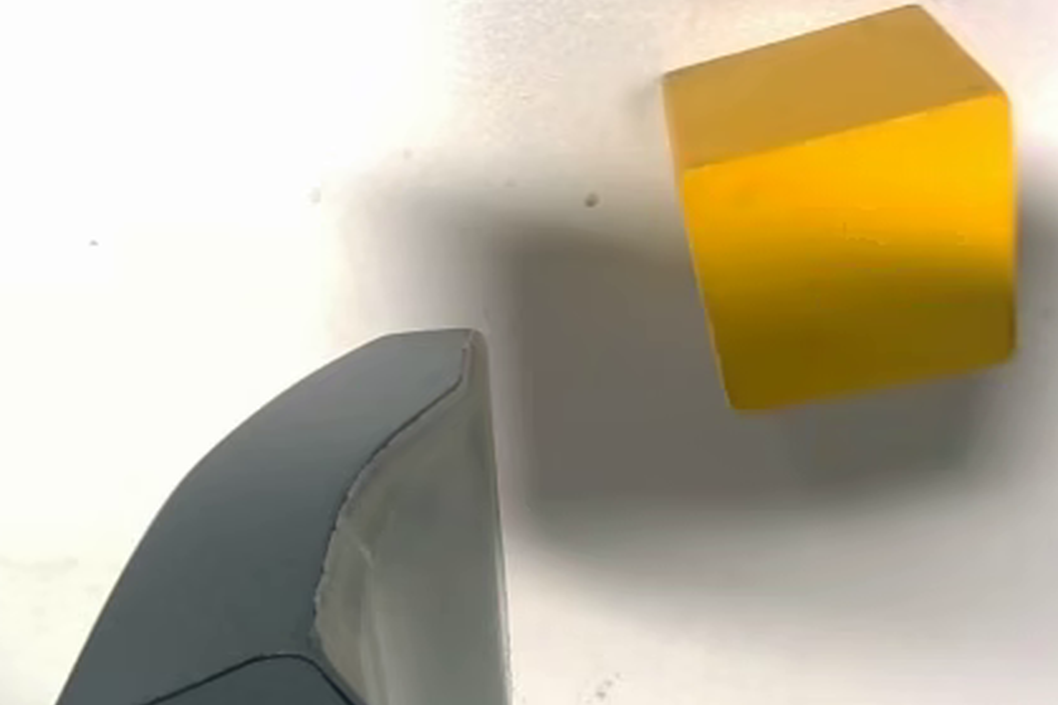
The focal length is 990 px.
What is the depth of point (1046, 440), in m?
0.193
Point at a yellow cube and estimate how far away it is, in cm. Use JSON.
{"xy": [844, 157], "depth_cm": 12.4}
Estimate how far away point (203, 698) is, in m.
0.073
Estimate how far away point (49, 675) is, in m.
0.271
